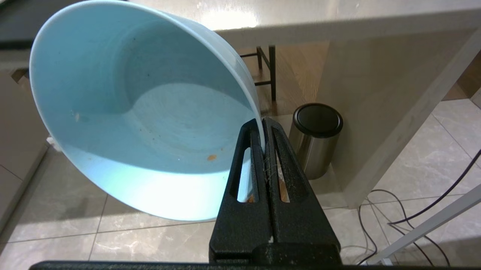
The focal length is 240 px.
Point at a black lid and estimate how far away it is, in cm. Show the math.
Location: (316, 118)
Edge pixels: (293, 120), (342, 120)
Size in the image = 342 - 293 = 49 px
Real size ≈ 19.8 cm
Depth = focal length * real size / size in the image = 240 * 19.8 / 49 = 97.0 cm
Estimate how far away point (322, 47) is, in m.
1.987
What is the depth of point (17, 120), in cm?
109.9
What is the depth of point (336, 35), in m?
0.432
